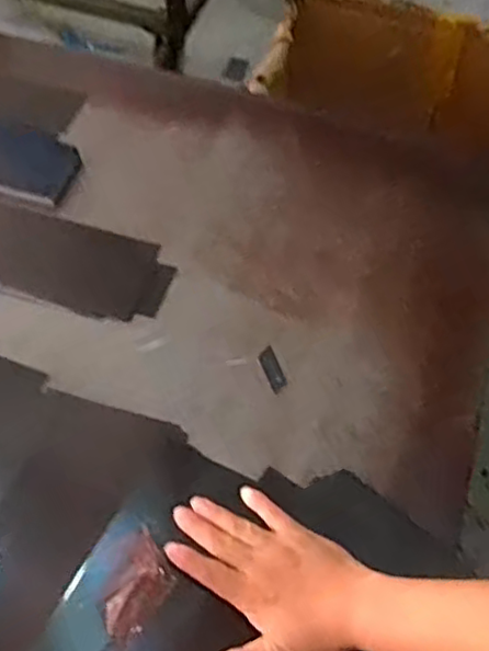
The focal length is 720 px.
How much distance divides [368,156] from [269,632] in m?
0.508

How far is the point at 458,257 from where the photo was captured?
72.4 centimetres

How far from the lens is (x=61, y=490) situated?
594 mm

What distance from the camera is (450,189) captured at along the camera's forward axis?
0.758 metres

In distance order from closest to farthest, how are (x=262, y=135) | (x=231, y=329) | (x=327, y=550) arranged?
(x=327, y=550) → (x=231, y=329) → (x=262, y=135)

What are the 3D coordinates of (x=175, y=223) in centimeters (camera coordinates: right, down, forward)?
(-6.9, -10.3, 74.3)

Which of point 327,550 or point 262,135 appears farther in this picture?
point 262,135

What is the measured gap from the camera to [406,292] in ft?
2.314

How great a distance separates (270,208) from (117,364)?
235 mm

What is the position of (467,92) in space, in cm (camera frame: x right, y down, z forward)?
(37.5, -38.8, 122.1)

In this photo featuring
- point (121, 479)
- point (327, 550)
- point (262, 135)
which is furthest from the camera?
point (262, 135)

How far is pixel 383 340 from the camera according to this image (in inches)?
26.66

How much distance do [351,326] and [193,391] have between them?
16.2 centimetres

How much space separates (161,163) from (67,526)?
0.398 meters

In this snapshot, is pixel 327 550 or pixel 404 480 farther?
pixel 404 480

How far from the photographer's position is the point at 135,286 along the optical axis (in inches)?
28.05

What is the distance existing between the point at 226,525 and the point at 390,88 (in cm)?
92.3

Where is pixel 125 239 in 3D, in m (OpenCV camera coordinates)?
(-0.119, -0.085, 0.738)

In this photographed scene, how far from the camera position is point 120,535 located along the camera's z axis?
0.558m

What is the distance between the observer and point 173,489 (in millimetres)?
590

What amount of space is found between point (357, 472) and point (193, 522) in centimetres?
14.5

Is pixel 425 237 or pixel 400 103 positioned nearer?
pixel 425 237

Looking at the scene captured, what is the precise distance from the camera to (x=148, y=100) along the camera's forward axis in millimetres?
834
